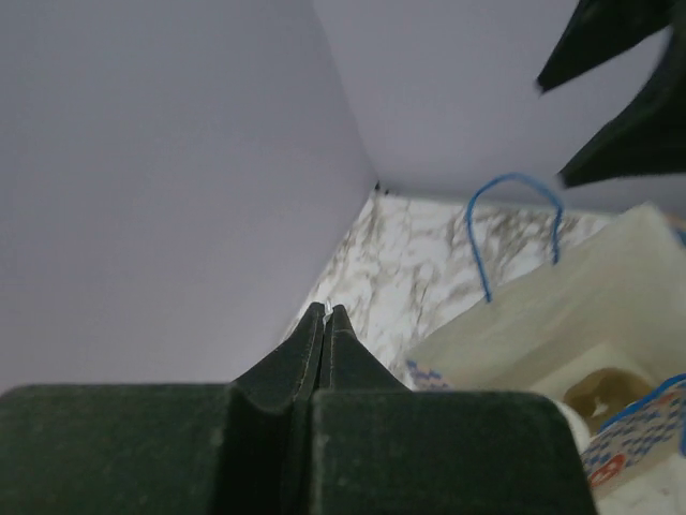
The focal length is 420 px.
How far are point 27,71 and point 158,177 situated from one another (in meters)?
0.169

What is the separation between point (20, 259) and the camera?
0.427 m

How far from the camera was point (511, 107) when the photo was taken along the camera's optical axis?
0.697 metres

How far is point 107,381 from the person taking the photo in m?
0.532

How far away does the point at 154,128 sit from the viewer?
0.522 m

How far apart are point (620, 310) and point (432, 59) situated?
47.6cm

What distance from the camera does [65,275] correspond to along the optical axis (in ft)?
1.529

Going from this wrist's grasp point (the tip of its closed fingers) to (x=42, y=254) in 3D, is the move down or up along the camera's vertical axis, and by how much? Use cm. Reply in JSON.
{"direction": "up", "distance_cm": 2.7}

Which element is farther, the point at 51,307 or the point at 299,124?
the point at 299,124

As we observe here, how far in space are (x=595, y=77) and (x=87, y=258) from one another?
0.719 metres

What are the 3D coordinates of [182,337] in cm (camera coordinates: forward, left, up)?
(62.1, 24.2, -11.1)

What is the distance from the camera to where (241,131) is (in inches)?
25.26

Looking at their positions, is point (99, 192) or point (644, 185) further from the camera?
point (644, 185)

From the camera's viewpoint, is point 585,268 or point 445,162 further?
point 445,162

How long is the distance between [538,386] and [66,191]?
0.648 metres

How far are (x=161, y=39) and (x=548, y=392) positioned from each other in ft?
2.264

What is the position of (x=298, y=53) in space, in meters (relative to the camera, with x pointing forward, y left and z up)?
(0.711, 0.081, 0.357)

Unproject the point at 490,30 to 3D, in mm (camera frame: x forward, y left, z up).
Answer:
(616, -214, 344)

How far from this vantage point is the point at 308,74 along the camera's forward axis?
742mm

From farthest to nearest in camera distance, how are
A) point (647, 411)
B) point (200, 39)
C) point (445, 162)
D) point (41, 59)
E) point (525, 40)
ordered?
point (445, 162) > point (525, 40) > point (200, 39) > point (41, 59) > point (647, 411)

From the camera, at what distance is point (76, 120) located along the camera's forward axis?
1.465 ft

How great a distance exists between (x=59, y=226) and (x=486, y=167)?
70.5 centimetres

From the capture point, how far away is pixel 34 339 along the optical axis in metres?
0.450

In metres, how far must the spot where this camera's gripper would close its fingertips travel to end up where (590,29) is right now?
0.272

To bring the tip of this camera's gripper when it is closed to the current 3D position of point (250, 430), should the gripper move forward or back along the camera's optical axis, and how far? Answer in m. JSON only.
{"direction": "back", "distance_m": 0.107}

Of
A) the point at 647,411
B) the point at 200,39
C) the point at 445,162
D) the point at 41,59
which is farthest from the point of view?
the point at 445,162

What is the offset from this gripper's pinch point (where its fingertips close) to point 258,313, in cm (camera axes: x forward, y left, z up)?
(60.7, 15.0, -7.3)
